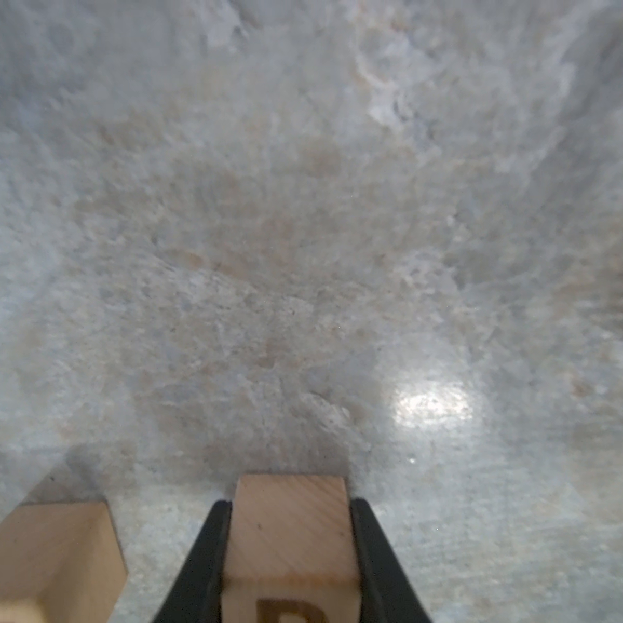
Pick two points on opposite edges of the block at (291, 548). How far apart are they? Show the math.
Actual size ≈ 2.9 cm
Edge pixels: (226, 548), (354, 548)
Apparent size = 354 - 226 = 128 px
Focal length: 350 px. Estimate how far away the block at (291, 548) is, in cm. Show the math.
Distance from the camera = focal length · actual size / apparent size = 350 · 2.9 / 128 = 7.9 cm
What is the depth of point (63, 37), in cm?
7.3
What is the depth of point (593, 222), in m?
0.078
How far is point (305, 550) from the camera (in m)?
0.078
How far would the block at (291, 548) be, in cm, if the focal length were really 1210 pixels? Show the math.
Distance from the camera = focal length · actual size / apparent size = 1210 · 2.9 / 128 = 27.4 cm
